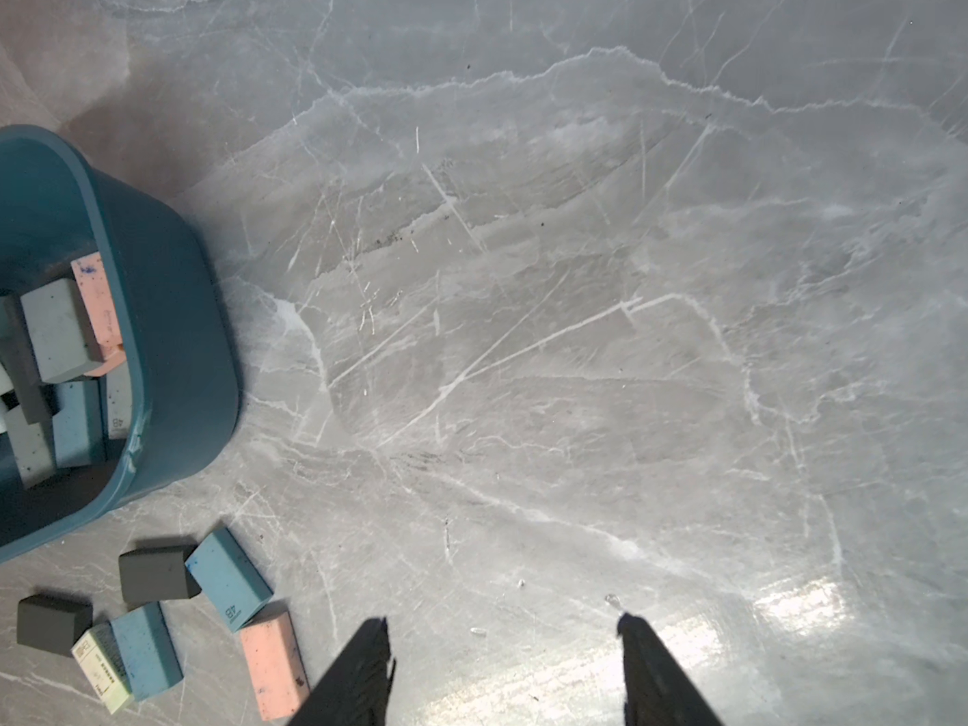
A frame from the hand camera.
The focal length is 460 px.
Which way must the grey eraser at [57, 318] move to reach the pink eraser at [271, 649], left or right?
right
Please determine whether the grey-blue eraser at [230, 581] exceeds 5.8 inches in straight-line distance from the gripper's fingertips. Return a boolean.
true
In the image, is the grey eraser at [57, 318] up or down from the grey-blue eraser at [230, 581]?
up
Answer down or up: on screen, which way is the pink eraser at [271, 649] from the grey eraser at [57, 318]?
down
